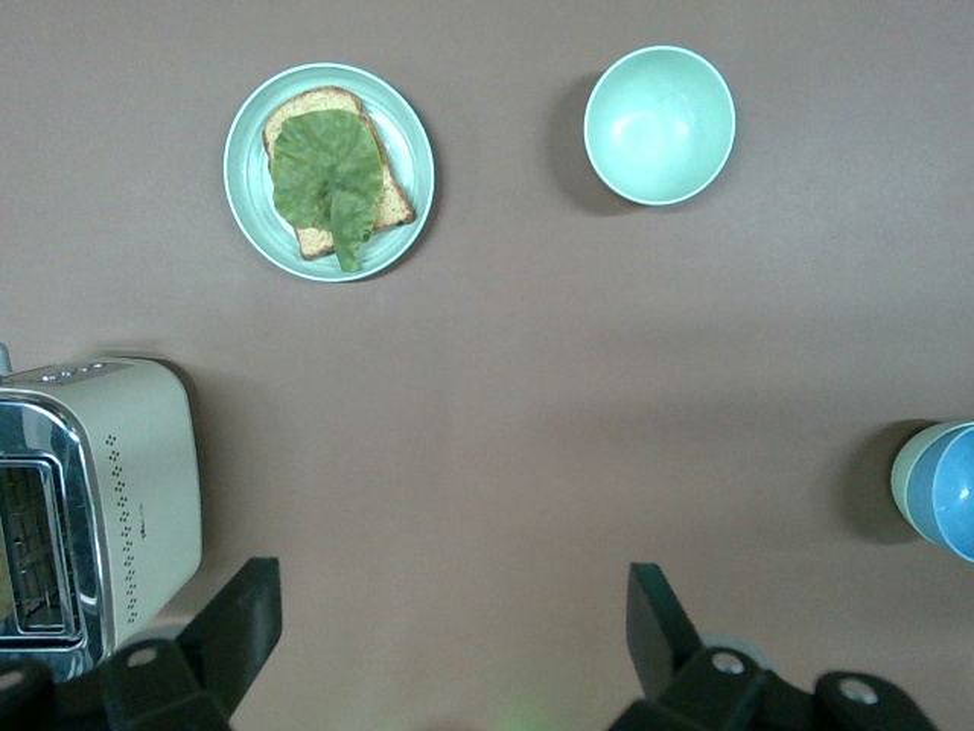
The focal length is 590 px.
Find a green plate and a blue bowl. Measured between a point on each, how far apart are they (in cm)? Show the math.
Green plate: pixel (401, 130), depth: about 55.9 cm
Blue bowl: pixel (941, 475), depth: about 54.7 cm
Offset in the image plane: about 60.3 cm
Depth offset = 55.9 - 54.7 = 1.2 cm
Total distance = sqrt(offset in the image plane^2 + depth offset^2) = sqrt(60.3^2 + 1.2^2) = 60.3 cm
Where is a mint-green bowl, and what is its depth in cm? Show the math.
Position in the image: (661, 121)
Edges: (659, 46), (659, 204)
Apparent span = 204 - 46 = 158 px
True span: about 13.6 cm
Distance = focal length * true span / apparent span = 590 * 13.6 / 158 = 50.8 cm
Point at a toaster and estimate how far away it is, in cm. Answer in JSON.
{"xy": [99, 475], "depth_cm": 45.8}
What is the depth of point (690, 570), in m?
0.656
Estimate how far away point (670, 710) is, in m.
0.087
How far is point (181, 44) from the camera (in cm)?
55.5
